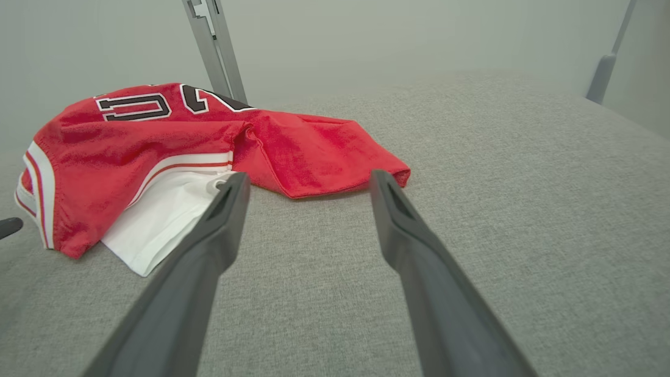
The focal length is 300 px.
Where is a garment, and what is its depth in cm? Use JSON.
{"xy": [142, 133], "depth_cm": 26.7}
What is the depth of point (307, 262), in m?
0.212
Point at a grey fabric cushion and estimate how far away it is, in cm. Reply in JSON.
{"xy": [546, 190], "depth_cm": 23.5}
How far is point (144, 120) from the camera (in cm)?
29.1
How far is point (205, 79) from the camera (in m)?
0.735
